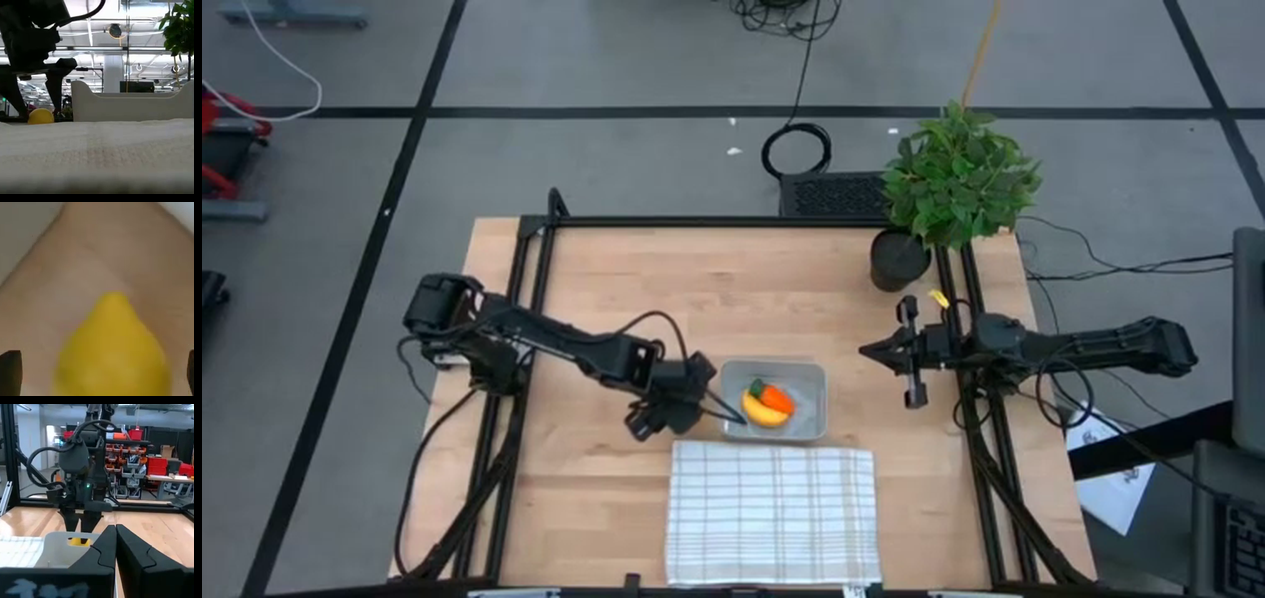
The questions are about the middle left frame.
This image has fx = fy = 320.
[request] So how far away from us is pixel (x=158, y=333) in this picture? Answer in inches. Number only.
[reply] 5.5
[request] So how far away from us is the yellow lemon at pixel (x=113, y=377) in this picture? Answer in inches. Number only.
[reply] 4.0
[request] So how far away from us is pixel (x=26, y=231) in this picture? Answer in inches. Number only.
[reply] 4.9
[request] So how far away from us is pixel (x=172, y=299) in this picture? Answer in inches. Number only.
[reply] 5.4
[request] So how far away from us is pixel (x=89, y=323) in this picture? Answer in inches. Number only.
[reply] 4.6
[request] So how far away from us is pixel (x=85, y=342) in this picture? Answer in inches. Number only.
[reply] 4.4
